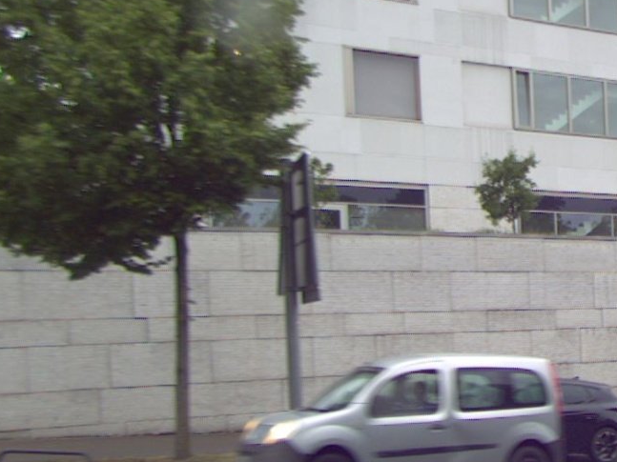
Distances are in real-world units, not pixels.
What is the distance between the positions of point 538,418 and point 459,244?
37.7 feet

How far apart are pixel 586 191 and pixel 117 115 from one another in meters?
19.9

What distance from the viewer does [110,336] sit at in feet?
67.8

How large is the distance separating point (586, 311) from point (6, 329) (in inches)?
537

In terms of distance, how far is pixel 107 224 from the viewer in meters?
13.6

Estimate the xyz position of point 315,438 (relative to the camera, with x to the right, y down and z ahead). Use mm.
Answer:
(77, 2339, 11136)

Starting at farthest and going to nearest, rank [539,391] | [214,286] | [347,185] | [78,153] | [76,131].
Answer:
[347,185]
[214,286]
[76,131]
[78,153]
[539,391]

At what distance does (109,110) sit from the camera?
13323 millimetres

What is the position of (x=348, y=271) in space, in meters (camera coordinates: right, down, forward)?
(0.95, 0.91, 22.30)

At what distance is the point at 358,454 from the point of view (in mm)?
11158

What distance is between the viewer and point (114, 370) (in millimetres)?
20567

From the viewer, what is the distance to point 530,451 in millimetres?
11832

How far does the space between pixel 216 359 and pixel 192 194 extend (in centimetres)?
821

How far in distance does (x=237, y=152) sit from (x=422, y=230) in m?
10.5

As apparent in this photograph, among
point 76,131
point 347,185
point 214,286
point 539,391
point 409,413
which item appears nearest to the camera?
point 409,413

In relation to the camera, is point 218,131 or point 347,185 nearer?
point 218,131

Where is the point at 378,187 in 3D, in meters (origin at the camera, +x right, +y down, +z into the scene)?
(2.07, -1.24, 28.08)

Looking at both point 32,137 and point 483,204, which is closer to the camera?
point 32,137

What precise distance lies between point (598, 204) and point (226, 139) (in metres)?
20.0

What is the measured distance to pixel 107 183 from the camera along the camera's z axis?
43.3ft

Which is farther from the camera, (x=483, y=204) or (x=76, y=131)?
(x=483, y=204)

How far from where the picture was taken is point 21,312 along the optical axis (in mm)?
20236

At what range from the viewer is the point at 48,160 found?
42.2 feet
